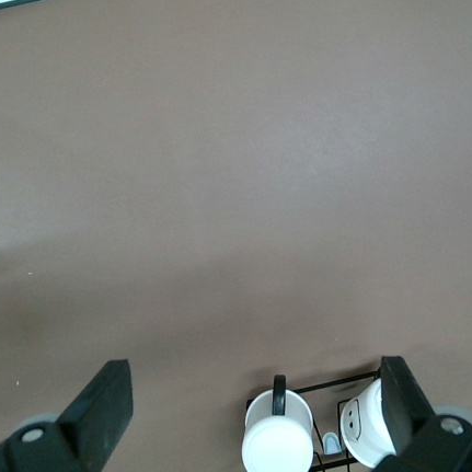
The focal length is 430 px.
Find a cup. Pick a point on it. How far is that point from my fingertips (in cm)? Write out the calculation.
Where the fingertips would meet: pixel (257, 365), depth ≈ 16.4 cm
Cup: pixel (276, 445), depth ≈ 51.1 cm
Forward = object depth − fingertip depth = 51.1 − 16.4 = 34.7 cm
Right of the fingertips ≈ 0.0 cm
Down from the fingertips ≈ 22.4 cm
Distance = √(forward² + right² + down²) = √(34.7² + 0.0² + 22.4²) = 41.3 cm
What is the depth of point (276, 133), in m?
0.630
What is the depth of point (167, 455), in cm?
65.7
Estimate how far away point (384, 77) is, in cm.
62.8
